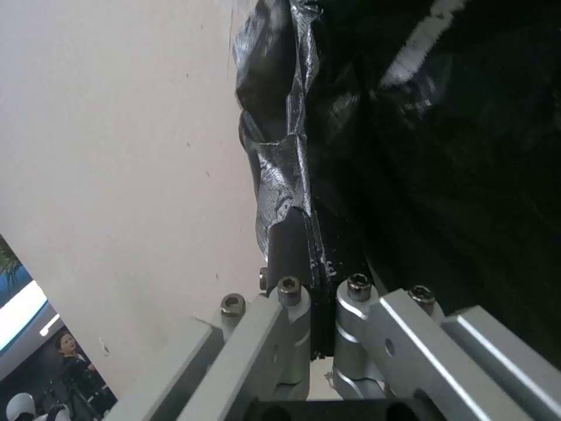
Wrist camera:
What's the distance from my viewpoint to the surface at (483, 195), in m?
The depth is 0.178m.

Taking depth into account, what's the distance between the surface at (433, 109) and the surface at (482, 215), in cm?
I'd say 6.1cm.

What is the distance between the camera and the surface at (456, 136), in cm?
Roughly 17.5cm.

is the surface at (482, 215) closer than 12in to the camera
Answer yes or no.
Yes

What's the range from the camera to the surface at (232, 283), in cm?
Estimated at 45.5cm.

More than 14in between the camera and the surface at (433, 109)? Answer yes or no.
No

